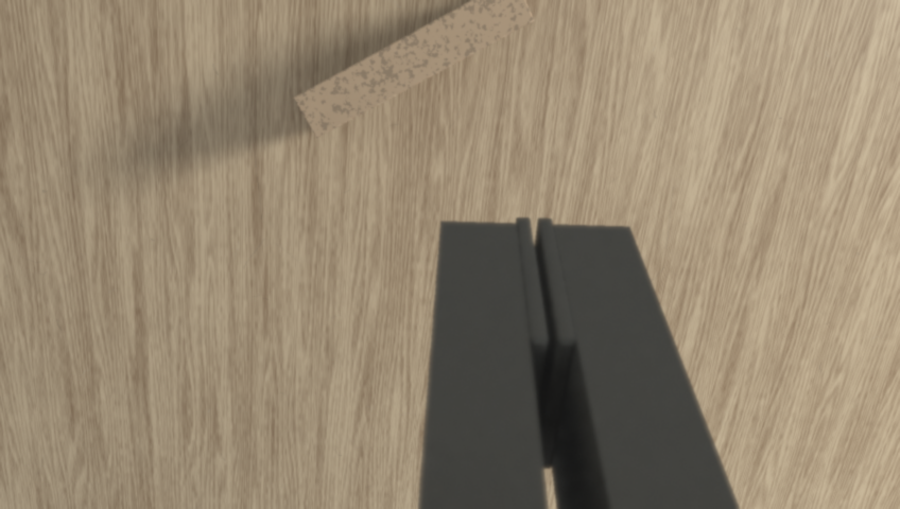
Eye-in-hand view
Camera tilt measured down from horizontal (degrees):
71°
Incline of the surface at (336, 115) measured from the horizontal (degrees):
0°
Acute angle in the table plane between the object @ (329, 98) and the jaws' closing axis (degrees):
28°
